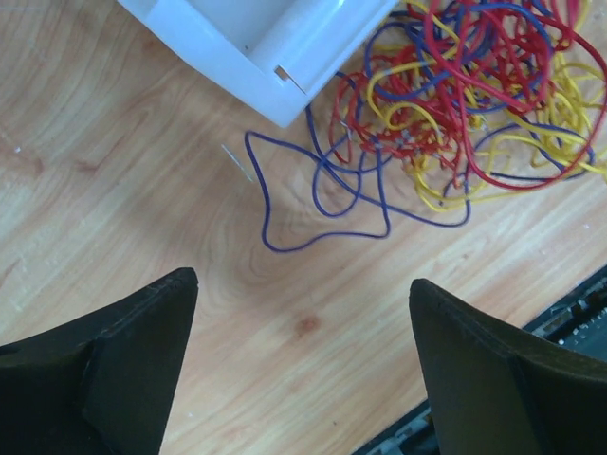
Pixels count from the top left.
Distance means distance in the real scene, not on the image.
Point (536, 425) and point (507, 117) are 17 centimetres apart.
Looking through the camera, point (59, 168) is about 18 centimetres away.
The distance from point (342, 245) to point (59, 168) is 14 centimetres.
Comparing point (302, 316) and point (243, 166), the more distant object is point (302, 316).
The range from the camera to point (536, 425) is 7 centimetres.
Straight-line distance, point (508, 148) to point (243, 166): 14 centimetres.
